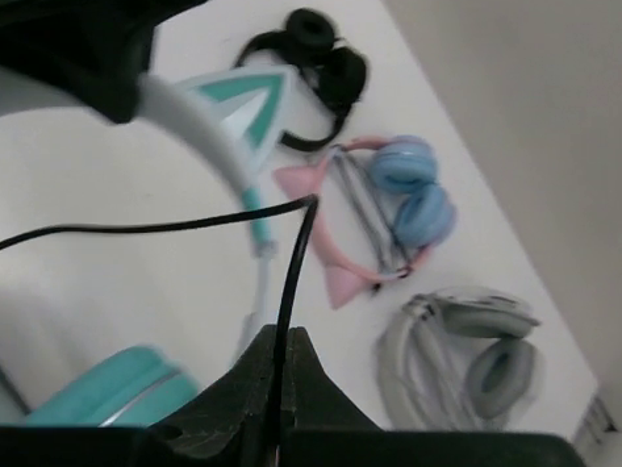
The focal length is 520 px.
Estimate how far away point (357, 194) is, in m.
0.646
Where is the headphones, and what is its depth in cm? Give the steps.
Pixel: (332, 70)
Opposite edges: (276, 30), (341, 127)
Span in the image = √((341 − 276)² + (127 − 30)²) = 117 px
True span ≈ 13.8 cm
Depth = focal length × true span / span in the image = 520 × 13.8 / 117 = 61.3 cm
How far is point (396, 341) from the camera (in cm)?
57.8
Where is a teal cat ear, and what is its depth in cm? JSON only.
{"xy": [249, 98], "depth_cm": 21.6}
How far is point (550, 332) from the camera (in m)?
0.814
